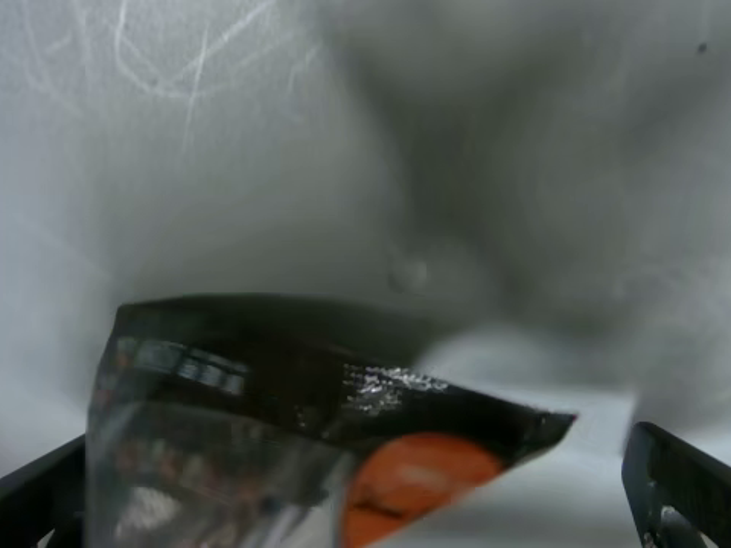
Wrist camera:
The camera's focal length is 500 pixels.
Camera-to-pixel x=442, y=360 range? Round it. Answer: 4 in
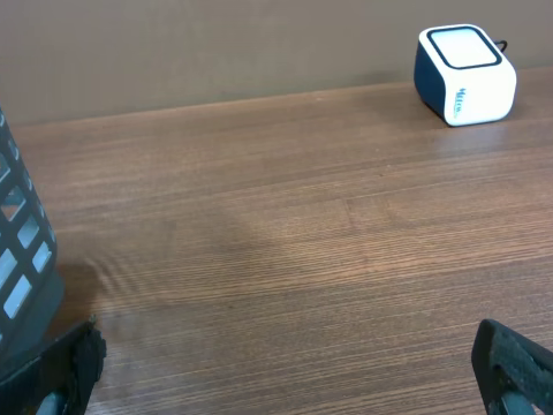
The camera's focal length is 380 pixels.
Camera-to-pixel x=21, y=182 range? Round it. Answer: 10 in
